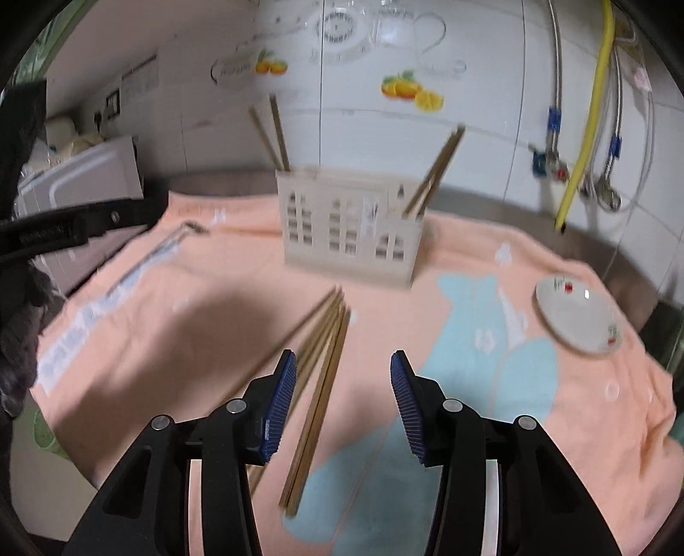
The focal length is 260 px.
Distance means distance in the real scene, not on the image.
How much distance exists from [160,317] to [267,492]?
0.871ft

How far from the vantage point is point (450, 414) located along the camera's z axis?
0.069 meters

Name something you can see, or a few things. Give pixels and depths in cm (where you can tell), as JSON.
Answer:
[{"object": "metal ladle", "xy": [149, 257], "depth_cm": 38.5}, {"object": "small white saucer", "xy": [579, 318]}, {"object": "cream utensil holder", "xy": [350, 226], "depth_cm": 31.8}]

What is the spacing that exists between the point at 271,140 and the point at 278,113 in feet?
0.176

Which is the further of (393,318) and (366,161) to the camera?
(366,161)

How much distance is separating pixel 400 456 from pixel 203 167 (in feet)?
2.023

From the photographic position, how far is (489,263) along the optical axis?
1.354 feet

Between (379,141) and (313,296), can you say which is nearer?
(313,296)

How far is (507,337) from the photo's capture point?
0.953 ft

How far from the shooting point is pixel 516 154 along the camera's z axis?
0.321 metres

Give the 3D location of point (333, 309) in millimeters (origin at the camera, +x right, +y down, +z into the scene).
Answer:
(-10, 23, 323)

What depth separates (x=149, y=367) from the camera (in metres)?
0.235

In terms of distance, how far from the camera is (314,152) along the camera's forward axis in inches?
16.44

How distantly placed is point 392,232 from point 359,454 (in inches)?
9.64

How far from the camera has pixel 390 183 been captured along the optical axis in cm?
33.0

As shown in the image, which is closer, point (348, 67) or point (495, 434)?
point (495, 434)

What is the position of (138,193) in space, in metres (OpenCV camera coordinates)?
(-0.475, -0.229, 0.448)

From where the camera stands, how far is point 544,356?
0.260 metres
